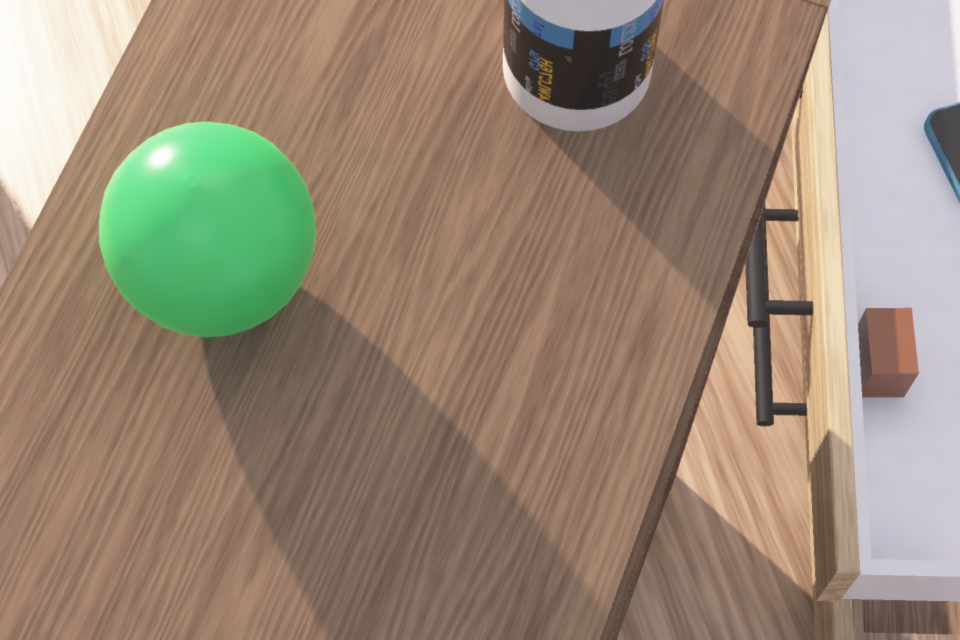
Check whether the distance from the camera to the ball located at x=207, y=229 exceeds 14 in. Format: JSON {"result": true}
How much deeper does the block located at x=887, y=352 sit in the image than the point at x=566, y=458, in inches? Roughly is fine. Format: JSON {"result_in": 16}
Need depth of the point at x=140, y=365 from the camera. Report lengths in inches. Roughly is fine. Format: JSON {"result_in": 23}
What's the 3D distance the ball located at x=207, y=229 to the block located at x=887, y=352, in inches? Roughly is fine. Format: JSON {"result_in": 21}
